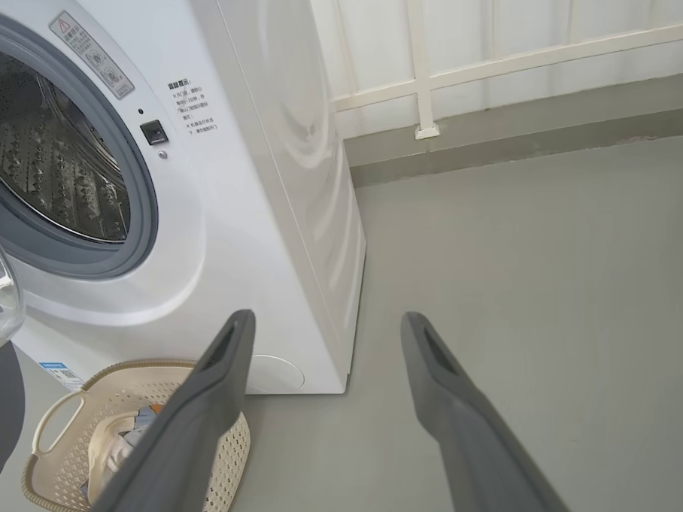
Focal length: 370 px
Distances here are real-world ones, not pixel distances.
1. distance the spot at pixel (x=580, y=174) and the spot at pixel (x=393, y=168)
Looks like 45.9 centimetres.
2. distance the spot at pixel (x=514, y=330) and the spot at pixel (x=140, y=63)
Looks like 61.6 centimetres.
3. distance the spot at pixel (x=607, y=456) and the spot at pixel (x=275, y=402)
Looks like 45.2 centimetres.
